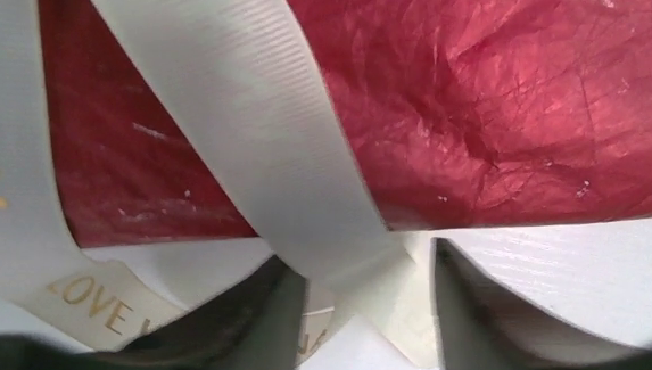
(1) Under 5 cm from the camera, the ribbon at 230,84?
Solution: no
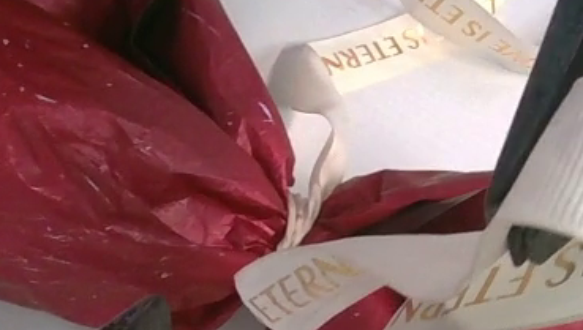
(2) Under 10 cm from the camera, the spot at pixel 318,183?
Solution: no
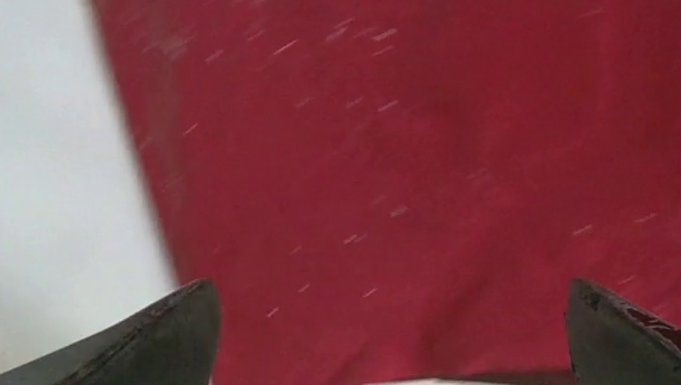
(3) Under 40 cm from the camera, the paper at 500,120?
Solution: yes
